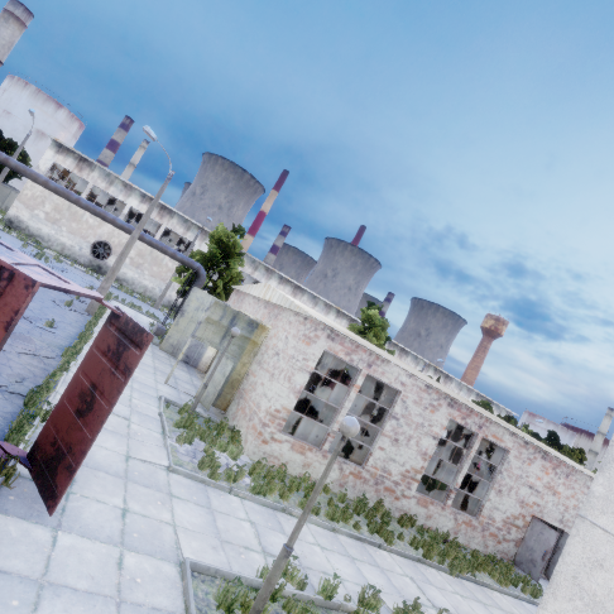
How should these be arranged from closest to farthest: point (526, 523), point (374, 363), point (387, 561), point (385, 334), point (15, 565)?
point (15, 565), point (387, 561), point (374, 363), point (526, 523), point (385, 334)

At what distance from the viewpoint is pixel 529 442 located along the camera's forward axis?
18.4 metres

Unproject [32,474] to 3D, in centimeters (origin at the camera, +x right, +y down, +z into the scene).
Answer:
(-453, 273, 651)

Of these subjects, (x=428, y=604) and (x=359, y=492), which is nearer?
(x=428, y=604)

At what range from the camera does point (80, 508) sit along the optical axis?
21.7 ft

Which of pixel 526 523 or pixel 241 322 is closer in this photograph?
pixel 241 322

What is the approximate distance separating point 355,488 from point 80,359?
10.7 metres

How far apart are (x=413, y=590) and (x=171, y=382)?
11.1 metres

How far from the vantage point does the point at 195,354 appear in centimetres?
2157

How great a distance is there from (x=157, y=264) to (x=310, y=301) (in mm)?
18764

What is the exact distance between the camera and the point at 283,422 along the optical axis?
1372 cm

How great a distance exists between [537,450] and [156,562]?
17.4 metres

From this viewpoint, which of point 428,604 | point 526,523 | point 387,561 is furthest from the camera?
point 526,523

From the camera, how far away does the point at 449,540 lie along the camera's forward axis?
53.6ft

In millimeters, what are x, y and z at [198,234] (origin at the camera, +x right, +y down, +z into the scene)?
(-11044, -7460, 39865)

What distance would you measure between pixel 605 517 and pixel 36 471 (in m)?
7.64

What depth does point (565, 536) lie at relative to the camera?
65.0 ft

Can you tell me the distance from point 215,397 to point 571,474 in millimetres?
16569

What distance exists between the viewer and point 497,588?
1430 cm

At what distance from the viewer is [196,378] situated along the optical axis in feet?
66.0

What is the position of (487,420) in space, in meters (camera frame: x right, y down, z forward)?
(7.23, 4.52, 17.28)

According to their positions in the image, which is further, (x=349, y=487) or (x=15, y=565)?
(x=349, y=487)

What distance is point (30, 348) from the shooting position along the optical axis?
11881mm
